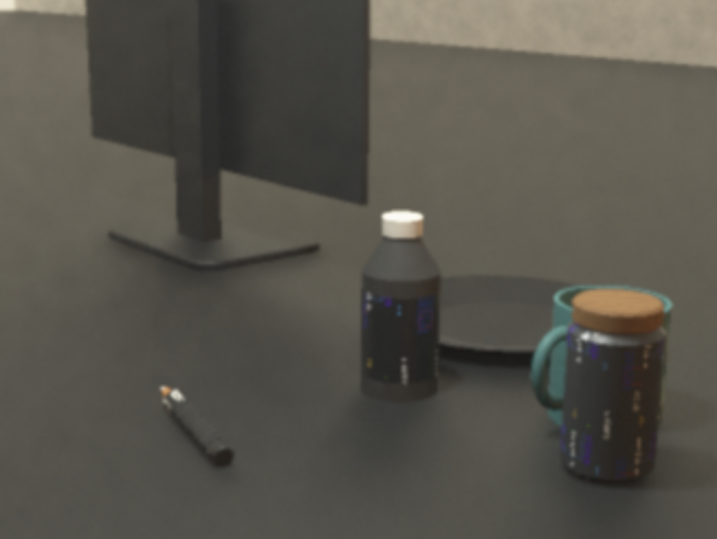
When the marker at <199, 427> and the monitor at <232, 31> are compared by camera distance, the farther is the monitor.
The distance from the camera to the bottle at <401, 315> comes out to 945 mm.
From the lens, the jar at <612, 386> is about 799 mm away.
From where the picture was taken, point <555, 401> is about 895 mm away.
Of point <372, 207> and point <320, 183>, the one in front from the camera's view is point <320, 183>.
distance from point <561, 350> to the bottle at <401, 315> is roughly 122 mm
